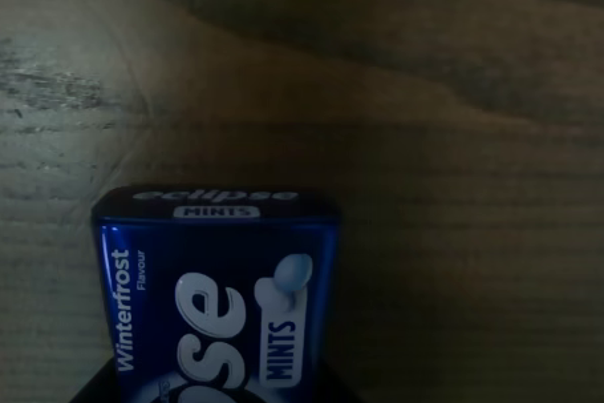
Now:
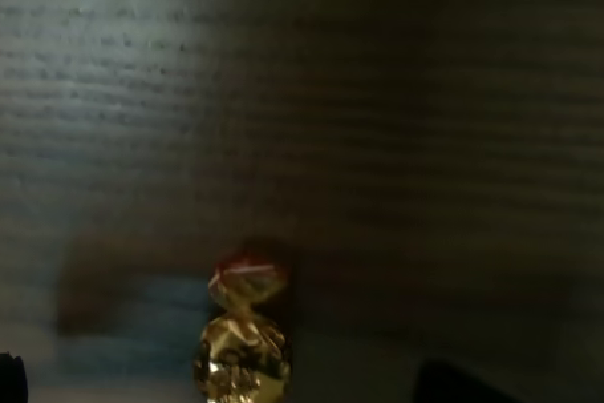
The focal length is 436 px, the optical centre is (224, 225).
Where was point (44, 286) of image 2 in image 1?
out of view
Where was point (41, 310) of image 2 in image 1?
out of view
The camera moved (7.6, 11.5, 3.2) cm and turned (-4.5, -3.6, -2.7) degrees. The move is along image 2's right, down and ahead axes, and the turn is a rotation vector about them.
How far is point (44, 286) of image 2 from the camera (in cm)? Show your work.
In image 1: out of view, so can't triangulate
Depth ≈ 10.4 cm
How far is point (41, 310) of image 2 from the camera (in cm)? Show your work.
In image 1: out of view, so can't triangulate
Depth ≈ 10.6 cm
